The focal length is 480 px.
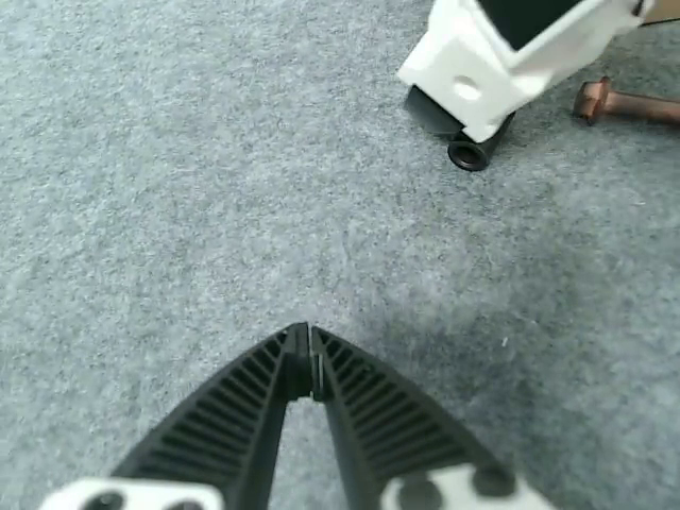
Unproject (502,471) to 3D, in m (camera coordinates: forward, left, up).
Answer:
(0.078, -0.027, -0.035)

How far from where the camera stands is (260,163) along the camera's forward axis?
0.188m

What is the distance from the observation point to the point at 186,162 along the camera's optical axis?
0.639 ft

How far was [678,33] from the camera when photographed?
0.184 m

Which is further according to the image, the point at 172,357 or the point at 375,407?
the point at 172,357

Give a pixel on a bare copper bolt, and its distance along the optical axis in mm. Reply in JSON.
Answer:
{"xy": [632, 104], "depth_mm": 167}

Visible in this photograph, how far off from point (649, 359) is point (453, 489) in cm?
10.5

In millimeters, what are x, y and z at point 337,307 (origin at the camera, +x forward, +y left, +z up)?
(162, -2, -19)

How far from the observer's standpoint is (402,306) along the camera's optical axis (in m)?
0.159

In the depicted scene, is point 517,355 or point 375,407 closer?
point 375,407

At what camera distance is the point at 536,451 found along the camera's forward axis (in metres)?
0.137

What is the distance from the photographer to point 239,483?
7.8cm

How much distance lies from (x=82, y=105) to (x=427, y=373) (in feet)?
0.602

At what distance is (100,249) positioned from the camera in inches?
7.22

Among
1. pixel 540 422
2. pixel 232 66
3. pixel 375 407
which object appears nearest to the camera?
pixel 375 407

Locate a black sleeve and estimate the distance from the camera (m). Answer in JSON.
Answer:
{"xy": [468, 154], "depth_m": 0.169}

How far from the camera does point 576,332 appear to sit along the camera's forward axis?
0.483ft

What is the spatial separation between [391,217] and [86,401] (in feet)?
0.396

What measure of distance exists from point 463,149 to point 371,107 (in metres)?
0.042
